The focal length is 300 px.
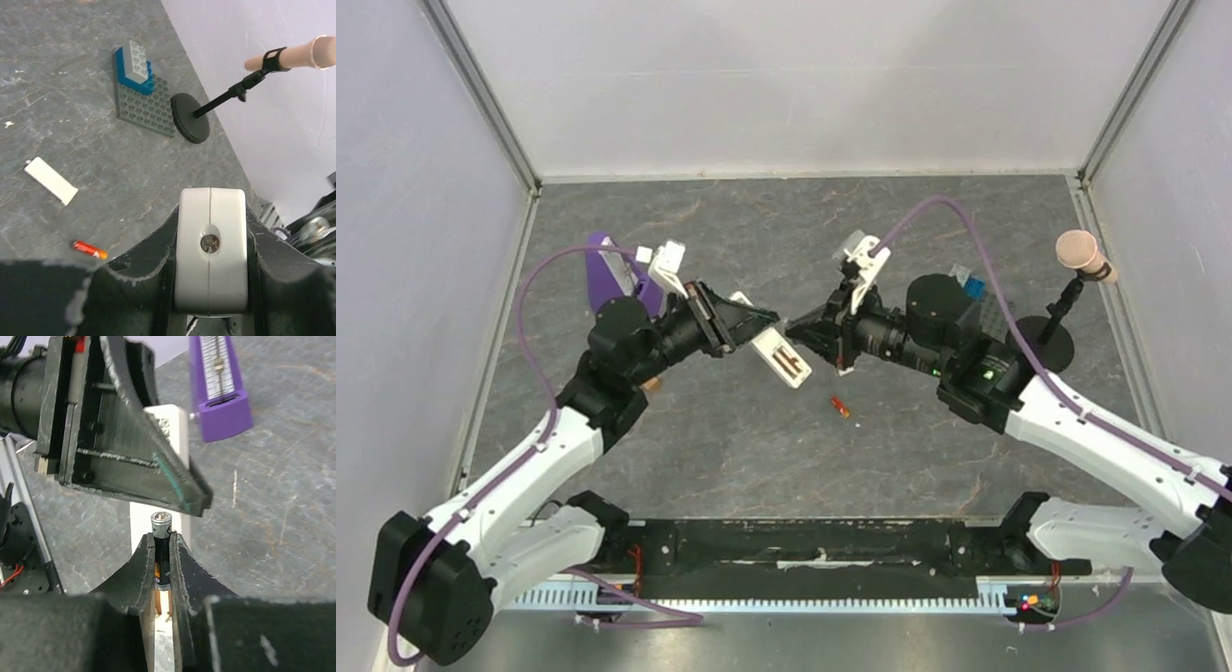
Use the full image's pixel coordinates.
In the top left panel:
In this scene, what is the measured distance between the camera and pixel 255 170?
814mm

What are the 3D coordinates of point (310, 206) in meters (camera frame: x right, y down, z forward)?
(0.383, 0.103, 0.762)

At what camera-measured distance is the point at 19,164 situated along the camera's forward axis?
0.363 meters

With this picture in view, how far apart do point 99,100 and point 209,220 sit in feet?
1.422

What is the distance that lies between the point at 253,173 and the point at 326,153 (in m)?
0.203

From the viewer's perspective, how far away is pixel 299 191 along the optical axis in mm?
764

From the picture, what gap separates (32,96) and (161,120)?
227mm

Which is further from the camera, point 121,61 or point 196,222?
point 121,61

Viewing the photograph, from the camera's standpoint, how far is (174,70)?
684mm

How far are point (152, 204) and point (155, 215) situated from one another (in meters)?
0.017

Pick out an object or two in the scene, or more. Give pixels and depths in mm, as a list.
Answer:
- grey studded plate [144, 105]: 545 mm
- small white strip [51, 181]: 379 mm

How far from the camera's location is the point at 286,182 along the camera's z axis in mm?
776

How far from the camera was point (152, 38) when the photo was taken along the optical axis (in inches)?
26.20

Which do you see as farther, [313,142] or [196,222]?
[313,142]

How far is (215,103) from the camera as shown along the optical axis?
60.3 cm

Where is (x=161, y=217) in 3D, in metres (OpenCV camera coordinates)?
(-0.008, 0.081, 0.494)

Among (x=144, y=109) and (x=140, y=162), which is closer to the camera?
(x=140, y=162)

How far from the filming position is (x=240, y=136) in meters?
0.806
